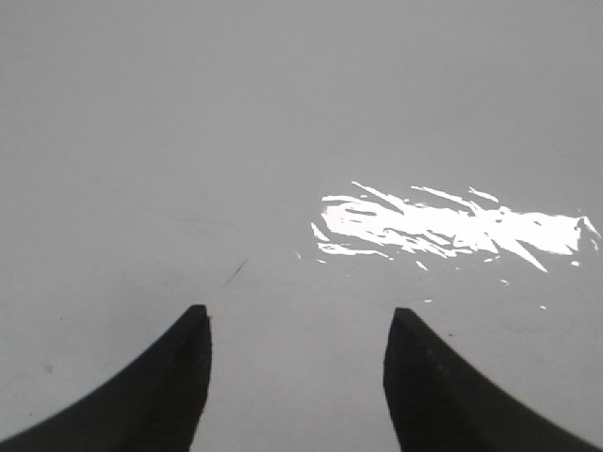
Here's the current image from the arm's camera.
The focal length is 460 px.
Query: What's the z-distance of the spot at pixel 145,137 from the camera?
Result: 25.5 cm
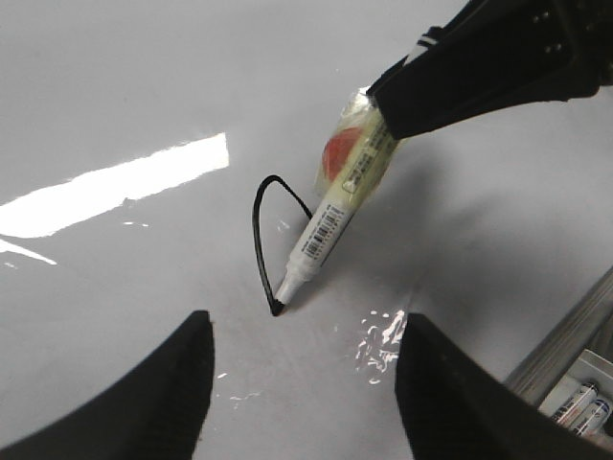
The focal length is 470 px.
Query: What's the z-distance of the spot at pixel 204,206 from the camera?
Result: 20.7 cm
